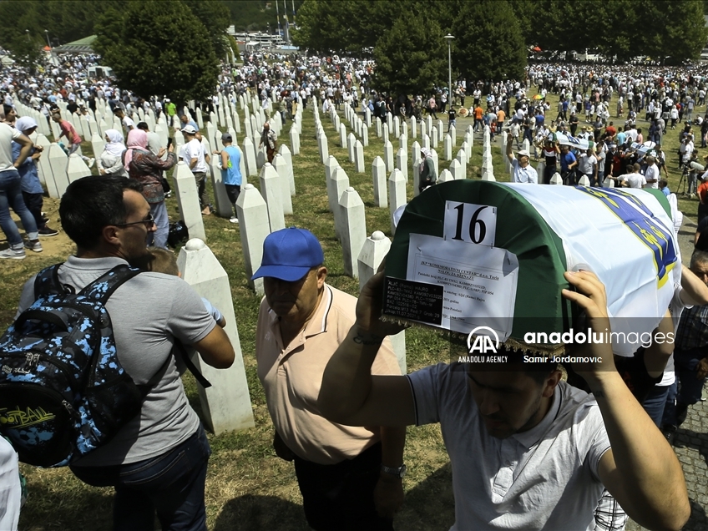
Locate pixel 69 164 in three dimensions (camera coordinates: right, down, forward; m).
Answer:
(-4.35, -1.54, 8.53)

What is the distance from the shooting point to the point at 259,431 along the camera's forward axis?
4.57 meters

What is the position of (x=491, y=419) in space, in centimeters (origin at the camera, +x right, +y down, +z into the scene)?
(43, 49, 169)

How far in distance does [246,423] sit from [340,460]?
7.07 feet

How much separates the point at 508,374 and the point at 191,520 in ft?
6.06

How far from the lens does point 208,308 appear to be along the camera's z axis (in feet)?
8.74

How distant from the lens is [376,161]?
11911mm

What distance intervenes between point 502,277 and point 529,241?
0.38ft

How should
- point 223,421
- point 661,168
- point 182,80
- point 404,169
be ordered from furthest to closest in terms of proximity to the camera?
1. point 182,80
2. point 661,168
3. point 404,169
4. point 223,421

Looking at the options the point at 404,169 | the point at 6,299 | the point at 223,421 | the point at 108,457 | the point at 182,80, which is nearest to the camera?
the point at 108,457

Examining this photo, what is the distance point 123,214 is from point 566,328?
1.97 meters

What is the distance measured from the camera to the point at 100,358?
2.08 meters

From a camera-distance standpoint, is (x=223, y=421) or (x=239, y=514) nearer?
(x=239, y=514)

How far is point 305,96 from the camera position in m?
36.0

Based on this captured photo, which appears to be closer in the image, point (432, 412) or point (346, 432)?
point (432, 412)

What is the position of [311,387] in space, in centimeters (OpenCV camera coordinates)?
(-19, 55, 246)

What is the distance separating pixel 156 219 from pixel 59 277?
5413mm

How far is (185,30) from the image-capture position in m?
24.1

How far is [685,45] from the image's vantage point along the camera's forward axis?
63755 millimetres

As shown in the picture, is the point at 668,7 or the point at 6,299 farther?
the point at 668,7

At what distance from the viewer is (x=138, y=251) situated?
2.58m

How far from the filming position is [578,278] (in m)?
1.33

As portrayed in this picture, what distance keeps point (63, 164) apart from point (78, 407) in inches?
374
